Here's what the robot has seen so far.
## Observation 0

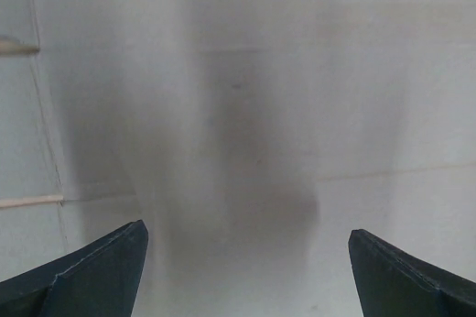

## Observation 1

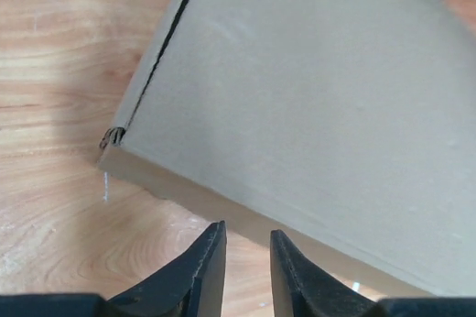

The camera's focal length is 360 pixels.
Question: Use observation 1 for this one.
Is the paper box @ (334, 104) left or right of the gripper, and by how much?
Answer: 4.4 cm to the right

